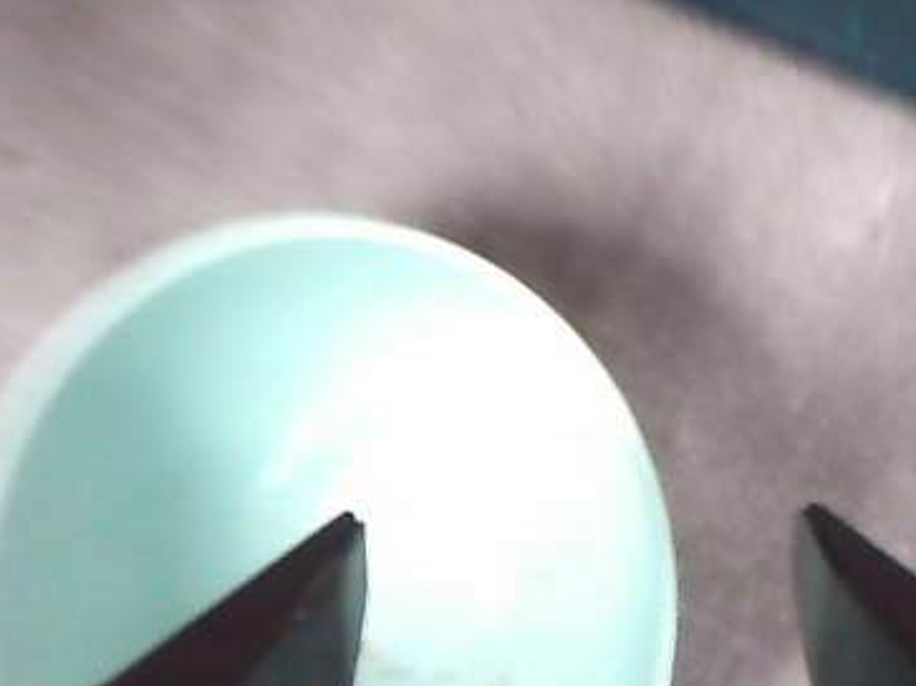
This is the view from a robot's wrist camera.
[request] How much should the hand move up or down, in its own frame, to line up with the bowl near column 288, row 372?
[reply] down by 2.6 cm
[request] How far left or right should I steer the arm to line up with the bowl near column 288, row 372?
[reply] left by 5.7 cm
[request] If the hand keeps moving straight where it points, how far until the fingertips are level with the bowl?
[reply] about 9.6 cm
